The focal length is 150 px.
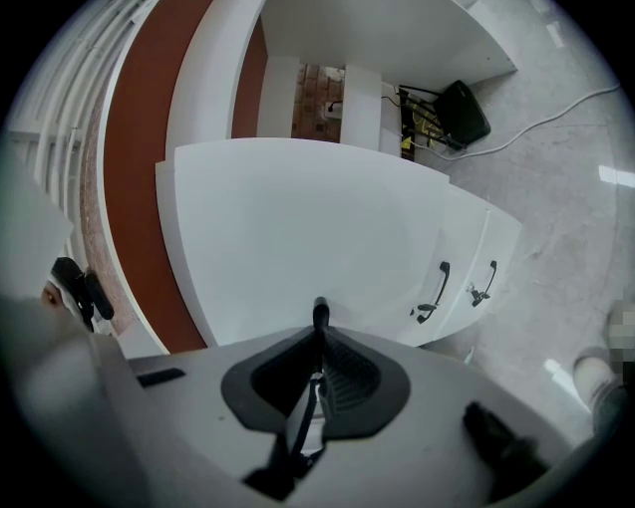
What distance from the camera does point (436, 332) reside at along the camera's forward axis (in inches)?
10.33

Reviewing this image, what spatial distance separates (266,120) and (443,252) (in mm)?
675

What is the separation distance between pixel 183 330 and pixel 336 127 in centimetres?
88.7

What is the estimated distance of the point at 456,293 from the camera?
22.1 cm

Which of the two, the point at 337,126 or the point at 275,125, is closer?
the point at 275,125

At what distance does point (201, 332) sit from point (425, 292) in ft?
1.091

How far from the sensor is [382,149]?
1.963 feet

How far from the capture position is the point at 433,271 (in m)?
0.184

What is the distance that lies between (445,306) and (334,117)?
0.855 m

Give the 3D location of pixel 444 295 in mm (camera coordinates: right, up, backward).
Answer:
(217, -71, -212)

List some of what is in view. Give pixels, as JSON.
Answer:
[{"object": "drawer handle", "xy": [320, 314]}]

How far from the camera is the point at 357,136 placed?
0.469 meters

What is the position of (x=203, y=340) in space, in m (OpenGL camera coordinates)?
(-0.175, -0.134, -0.185)

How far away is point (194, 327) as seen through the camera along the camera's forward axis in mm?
170

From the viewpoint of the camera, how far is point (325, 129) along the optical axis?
2.016 ft

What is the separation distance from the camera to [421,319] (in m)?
0.215

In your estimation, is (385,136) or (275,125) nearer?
(275,125)
